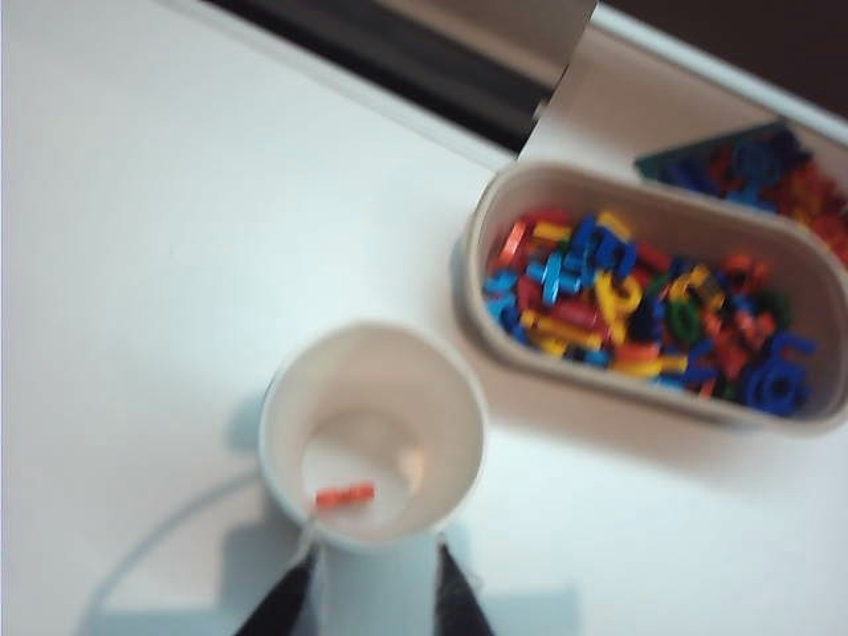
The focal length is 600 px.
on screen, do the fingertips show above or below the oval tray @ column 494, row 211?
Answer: below
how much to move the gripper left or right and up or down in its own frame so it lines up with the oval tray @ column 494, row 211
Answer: right: 0.035m / down: 0.029m
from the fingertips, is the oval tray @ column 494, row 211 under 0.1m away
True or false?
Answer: false
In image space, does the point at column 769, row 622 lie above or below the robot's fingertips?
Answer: below
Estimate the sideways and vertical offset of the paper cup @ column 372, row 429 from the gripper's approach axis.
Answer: left: 0.020m / down: 0.103m
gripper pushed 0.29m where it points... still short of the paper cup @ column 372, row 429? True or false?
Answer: false
